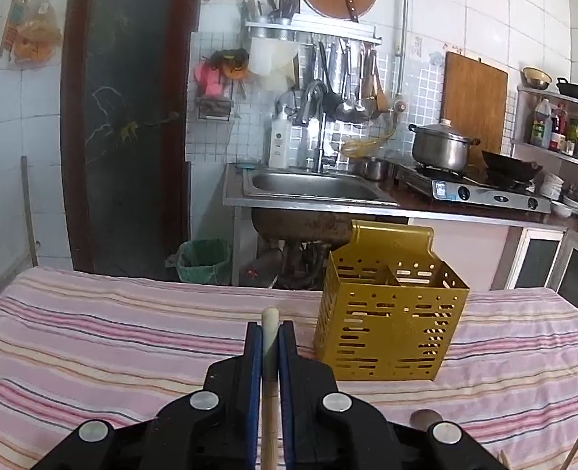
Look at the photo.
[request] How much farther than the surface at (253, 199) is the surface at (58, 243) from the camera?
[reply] 0.53 m
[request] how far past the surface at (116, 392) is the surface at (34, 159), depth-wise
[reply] 1.09 m
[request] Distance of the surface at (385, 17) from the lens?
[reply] 1.40 m
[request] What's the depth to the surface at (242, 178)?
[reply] 1.28 m
